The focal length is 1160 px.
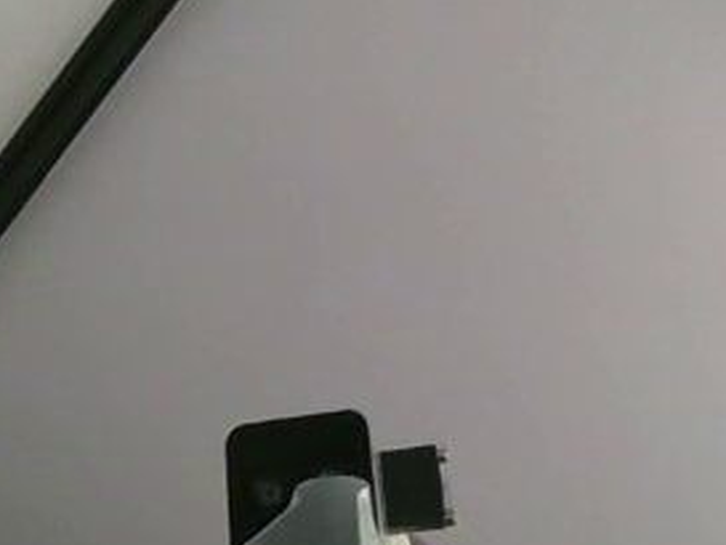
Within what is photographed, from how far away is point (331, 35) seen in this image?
87.2cm

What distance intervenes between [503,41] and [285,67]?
164mm

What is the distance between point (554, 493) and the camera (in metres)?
0.805

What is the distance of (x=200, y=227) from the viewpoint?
887 millimetres

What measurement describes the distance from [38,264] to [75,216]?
49 millimetres

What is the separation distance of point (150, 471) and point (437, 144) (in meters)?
0.329

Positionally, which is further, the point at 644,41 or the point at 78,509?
the point at 78,509

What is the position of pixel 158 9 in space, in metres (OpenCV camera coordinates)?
(-0.156, -0.200, 0.897)

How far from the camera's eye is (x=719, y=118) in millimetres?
797

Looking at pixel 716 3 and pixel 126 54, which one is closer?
pixel 716 3

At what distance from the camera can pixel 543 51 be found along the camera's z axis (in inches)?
32.73

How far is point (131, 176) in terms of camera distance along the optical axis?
904 mm

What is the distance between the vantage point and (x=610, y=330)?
0.804m

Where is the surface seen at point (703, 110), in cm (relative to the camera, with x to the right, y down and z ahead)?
(23.4, -11.1, 80.0)

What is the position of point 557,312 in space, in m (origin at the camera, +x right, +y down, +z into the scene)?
(0.137, 0.029, 0.815)

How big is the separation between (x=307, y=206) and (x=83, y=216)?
0.182m

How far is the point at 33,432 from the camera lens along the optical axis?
91.0 centimetres

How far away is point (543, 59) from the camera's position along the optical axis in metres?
0.831

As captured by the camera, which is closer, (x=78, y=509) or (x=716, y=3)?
(x=716, y=3)

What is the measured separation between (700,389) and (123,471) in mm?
434

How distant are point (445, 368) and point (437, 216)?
11.0 centimetres
